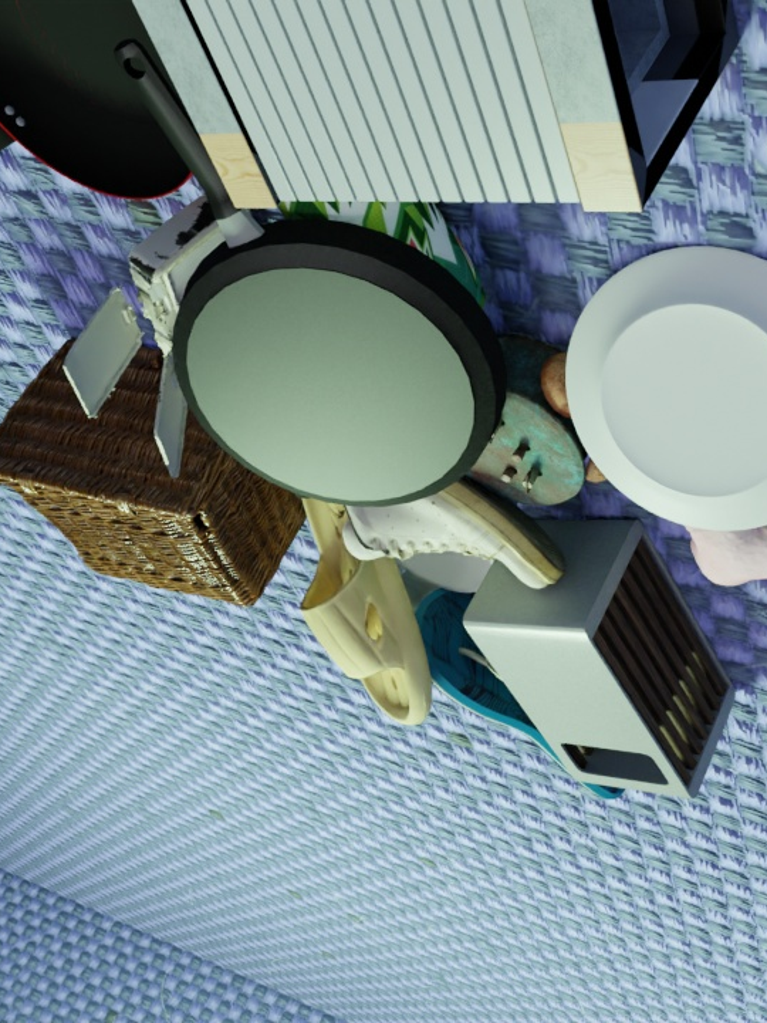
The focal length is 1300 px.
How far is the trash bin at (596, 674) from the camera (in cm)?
108.5
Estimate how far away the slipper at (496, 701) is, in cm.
118.7
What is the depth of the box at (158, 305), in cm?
94.3
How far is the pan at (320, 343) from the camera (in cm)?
82.5
